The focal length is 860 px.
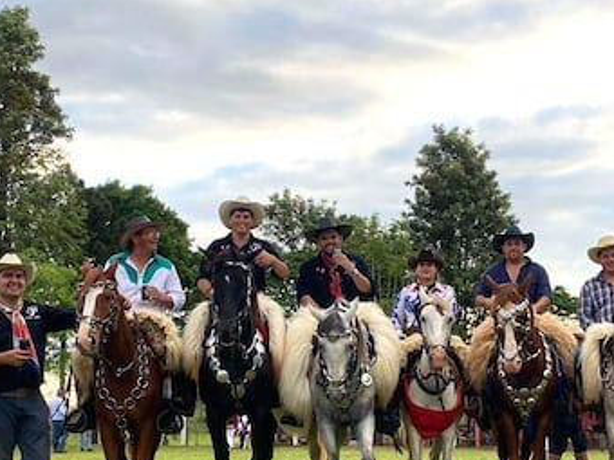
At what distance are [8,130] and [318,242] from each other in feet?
104

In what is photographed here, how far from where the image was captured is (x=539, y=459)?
29.3 ft

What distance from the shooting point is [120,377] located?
902 centimetres

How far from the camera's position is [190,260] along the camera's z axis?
52.7 m

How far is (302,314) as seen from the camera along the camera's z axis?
9.67 meters

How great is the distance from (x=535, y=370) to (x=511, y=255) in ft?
6.06

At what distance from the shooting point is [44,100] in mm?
40816

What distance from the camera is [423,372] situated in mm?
9110

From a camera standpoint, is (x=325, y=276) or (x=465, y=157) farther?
(x=465, y=157)

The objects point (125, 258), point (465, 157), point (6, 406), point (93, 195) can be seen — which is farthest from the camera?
point (93, 195)

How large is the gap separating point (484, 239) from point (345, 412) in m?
35.2

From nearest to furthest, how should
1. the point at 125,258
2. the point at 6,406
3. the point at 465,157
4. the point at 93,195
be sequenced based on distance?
the point at 6,406 → the point at 125,258 → the point at 465,157 → the point at 93,195

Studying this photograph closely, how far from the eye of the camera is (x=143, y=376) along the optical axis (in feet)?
29.8

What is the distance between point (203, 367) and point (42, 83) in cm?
3429

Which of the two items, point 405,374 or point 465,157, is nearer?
point 405,374

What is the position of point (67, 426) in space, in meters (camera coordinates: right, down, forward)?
(-2.60, 2.19, 9.74)

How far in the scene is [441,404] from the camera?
9.25 m

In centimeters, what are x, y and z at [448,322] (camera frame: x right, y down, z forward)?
(152, 99, 904)

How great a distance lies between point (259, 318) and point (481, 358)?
254cm

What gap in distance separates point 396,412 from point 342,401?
115 centimetres

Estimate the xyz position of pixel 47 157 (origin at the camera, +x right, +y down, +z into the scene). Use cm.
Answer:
(-1110, -300, 4000)

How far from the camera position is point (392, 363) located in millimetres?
9267
